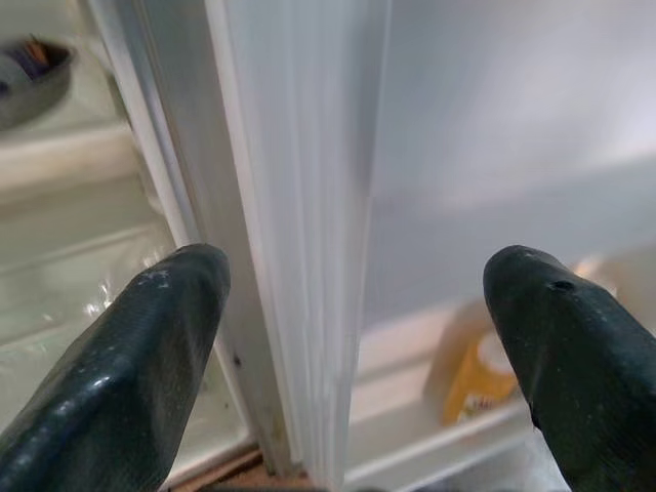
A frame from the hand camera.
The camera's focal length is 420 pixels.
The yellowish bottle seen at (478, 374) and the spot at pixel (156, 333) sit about 38.4 cm from each other.
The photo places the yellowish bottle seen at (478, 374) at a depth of 39.2 cm.
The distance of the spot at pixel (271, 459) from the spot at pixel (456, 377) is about 22.8 cm.
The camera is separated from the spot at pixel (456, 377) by 41.6 cm.
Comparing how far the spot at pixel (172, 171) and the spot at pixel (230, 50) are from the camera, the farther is the spot at pixel (172, 171).
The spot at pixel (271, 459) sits 46.8 cm from the camera.
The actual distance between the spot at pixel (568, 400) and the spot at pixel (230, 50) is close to 11.4 cm.
